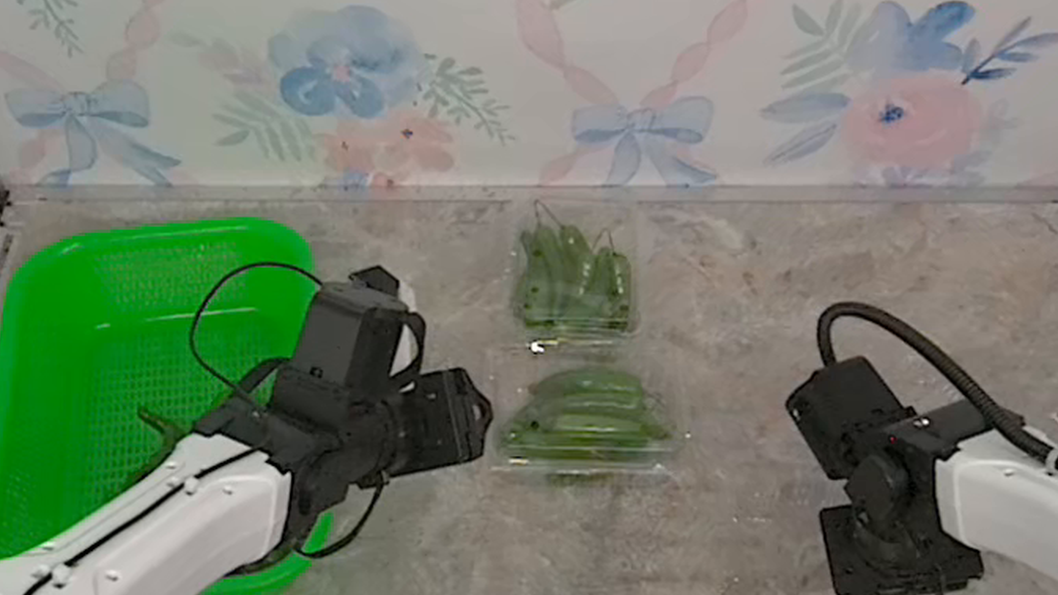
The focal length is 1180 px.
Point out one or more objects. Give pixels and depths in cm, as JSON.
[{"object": "far clear pepper container", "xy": [575, 290], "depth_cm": 111.2}]
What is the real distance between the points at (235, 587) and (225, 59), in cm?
70.0
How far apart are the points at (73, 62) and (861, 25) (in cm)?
75.7
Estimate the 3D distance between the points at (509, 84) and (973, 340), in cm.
51.1
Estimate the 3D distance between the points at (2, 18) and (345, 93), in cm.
32.5
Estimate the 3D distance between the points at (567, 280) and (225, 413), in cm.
50.9
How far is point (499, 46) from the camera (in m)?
1.12
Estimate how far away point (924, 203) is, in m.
1.24
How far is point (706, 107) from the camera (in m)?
1.19
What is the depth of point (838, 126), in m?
1.21
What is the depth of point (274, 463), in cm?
62.9
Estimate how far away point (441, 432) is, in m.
0.81
